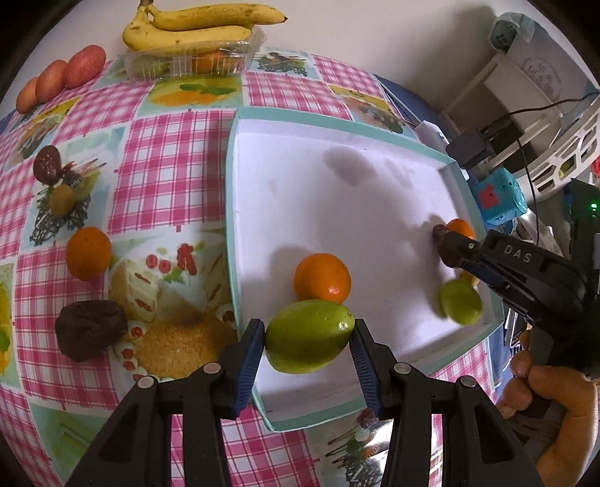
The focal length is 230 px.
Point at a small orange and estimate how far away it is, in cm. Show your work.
Position in the image: (321, 276)
Opposite edges: (294, 275), (351, 279)
Size in pixels = sqrt((351 - 294)**2 + (279 - 275)**2) = 57 px
Physical size ~ 3.5 cm
Distance from the camera = focal length * physical size / size in pixels = 230 * 3.5 / 57 = 14.1 cm
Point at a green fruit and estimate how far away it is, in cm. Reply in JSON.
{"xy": [311, 332], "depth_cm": 10.3}
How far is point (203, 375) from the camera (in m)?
0.069
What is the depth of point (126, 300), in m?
0.118
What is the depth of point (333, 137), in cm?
20.4
